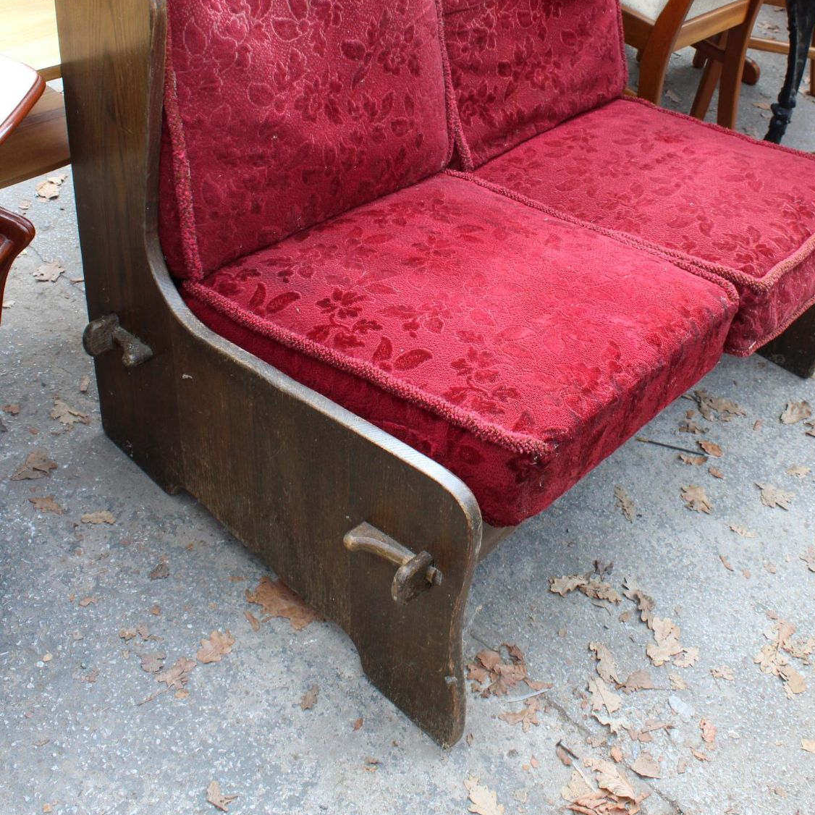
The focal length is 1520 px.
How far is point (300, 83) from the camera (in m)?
1.85
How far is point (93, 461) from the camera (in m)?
2.04
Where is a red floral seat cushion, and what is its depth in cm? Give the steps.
Location: (475, 333)
Edges: (188, 286), (708, 366)
Span in pixels = √((708 − 188)² + (366 − 286)²) = 526 px
Actual span ≈ 63.0 cm
Distance from the camera = focal length × actual span ÷ span in pixels = 1520 × 63.0 ÷ 526 = 182.1 cm
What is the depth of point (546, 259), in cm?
193.8
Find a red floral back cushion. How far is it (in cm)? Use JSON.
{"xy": [293, 43], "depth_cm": 184.2}
